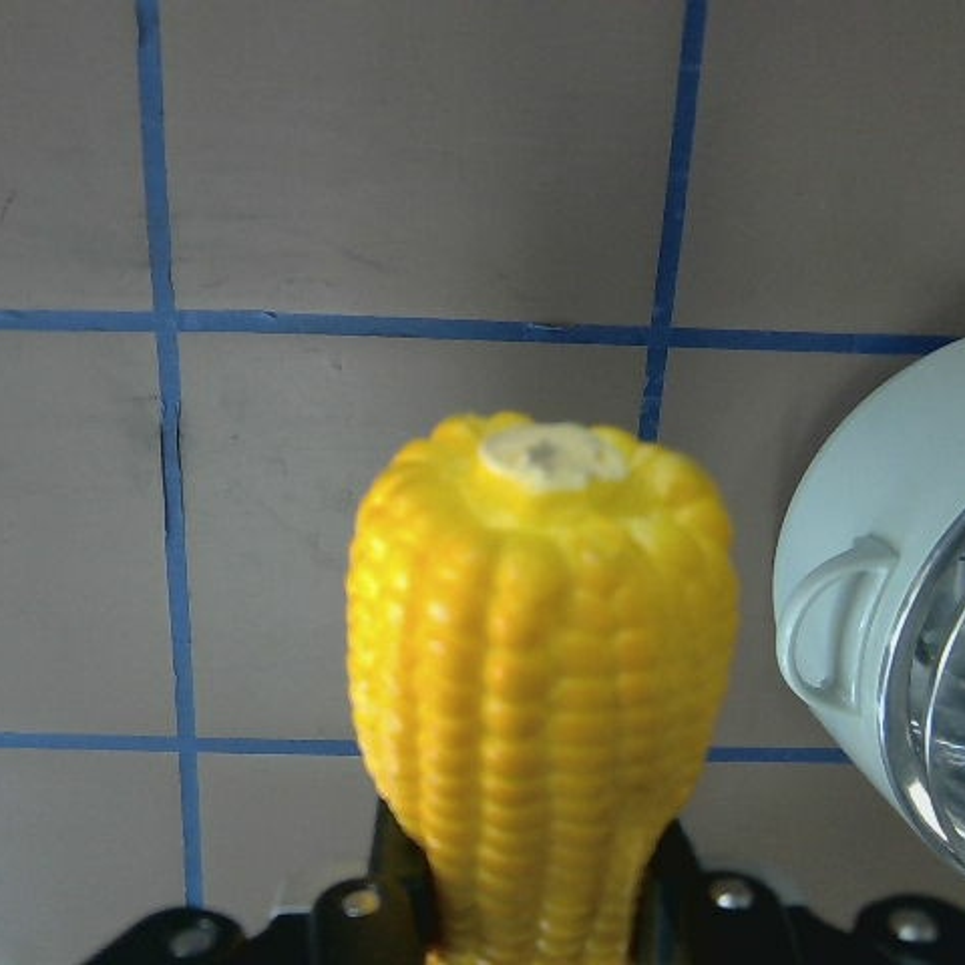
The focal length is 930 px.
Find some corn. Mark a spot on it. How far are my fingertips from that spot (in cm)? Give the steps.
Where the fingertips would meet: at (515, 819), depth ≈ 16.0 cm
Corn: at (543, 584), depth ≈ 10.2 cm
Forward = object depth - fingertip depth = 10.2 - 16.0 = -5.8 cm
Right of the fingertips ≈ -0.1 cm
Down from the fingertips ≈ -4.7 cm
Distance = sqrt(forward^2 + right^2 + down^2) = sqrt((-5.8)^2 + (-0.1)^2 + (-4.7)^2) = 7.5 cm
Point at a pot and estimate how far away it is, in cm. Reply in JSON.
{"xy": [927, 563], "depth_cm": 35.1}
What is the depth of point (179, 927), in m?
0.105
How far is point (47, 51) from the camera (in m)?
0.407
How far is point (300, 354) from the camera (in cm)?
45.4
